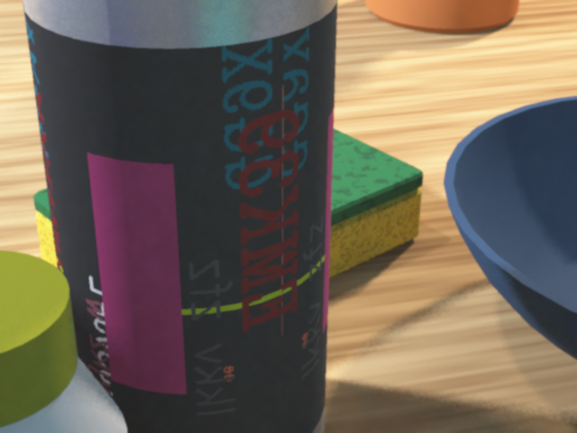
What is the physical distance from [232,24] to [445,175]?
0.138 metres

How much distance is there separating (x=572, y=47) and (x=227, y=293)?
380 millimetres

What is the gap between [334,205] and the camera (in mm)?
324

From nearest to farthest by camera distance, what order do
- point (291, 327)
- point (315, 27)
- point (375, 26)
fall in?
point (315, 27)
point (291, 327)
point (375, 26)

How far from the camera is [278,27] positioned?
18.5cm

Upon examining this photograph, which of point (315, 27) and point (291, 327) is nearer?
point (315, 27)

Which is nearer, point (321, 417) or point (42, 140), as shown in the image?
point (42, 140)

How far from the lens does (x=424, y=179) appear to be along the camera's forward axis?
399 mm

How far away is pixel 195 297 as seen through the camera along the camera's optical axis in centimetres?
20.6

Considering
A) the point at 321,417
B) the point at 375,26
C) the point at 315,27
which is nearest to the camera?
the point at 315,27

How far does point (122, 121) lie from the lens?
188 millimetres

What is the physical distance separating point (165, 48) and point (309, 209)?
0.051 metres

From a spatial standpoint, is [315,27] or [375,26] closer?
[315,27]

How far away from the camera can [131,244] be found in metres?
0.202

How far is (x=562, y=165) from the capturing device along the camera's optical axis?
1.156 ft

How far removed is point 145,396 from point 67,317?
74 mm

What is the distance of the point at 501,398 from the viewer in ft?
0.925

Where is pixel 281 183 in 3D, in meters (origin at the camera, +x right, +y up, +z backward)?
(-0.001, 0.007, -0.202)

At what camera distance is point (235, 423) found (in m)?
0.225

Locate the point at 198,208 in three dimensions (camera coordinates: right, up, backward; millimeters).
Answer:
(-18, 2, -196)

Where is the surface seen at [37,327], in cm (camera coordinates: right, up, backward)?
(-3.7, -1.6, -14.5)

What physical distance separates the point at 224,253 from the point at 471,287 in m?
0.149

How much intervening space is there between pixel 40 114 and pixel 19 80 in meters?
0.297
